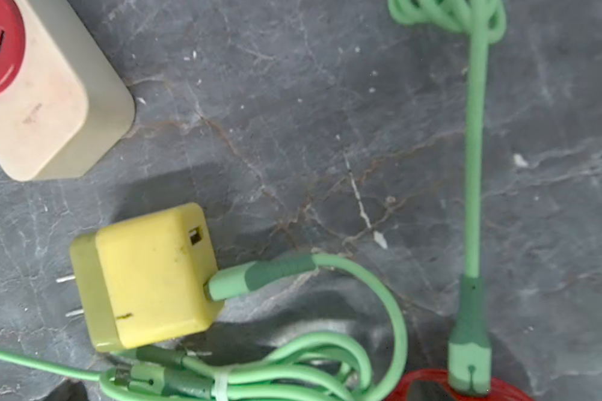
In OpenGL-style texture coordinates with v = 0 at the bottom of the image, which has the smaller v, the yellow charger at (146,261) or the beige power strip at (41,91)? The yellow charger.
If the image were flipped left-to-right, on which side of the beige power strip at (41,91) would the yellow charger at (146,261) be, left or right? Left.
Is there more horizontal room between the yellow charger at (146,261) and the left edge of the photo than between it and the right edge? No.
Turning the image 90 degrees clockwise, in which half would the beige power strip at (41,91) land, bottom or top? Top.
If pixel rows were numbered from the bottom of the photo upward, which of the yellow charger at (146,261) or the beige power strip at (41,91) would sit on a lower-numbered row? The yellow charger.
